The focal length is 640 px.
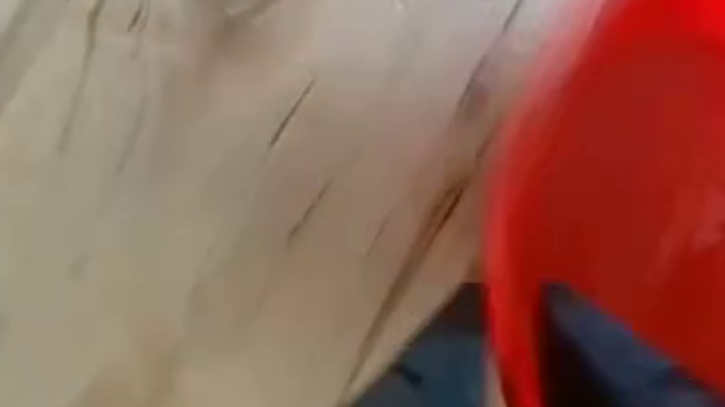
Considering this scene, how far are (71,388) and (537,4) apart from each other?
0.116 meters

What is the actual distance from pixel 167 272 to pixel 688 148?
0.103 metres

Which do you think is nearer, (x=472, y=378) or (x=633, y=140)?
(x=472, y=378)

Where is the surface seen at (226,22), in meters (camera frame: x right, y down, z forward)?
(-0.024, -0.033, 0.122)

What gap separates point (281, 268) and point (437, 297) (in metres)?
0.031

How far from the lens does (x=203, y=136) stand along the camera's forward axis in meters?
0.123

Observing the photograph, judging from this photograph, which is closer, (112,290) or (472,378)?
(472,378)

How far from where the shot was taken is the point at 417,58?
0.127 m

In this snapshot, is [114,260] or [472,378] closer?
[472,378]

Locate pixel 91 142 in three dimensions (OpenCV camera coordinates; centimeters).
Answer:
(-4.7, -1.1, 12.1)

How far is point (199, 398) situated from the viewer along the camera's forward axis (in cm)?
12.5

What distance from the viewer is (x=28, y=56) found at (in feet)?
0.389

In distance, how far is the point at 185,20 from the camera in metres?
0.121

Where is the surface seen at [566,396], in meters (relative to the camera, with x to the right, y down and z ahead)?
(0.027, 0.025, 0.081)

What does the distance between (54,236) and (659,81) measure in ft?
0.382

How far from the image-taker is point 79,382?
0.403 feet

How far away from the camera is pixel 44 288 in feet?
0.398

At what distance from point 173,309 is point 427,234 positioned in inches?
1.96

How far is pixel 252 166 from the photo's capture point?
0.124 m

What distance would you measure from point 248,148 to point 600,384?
7.9 cm

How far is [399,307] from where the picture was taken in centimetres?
12.9
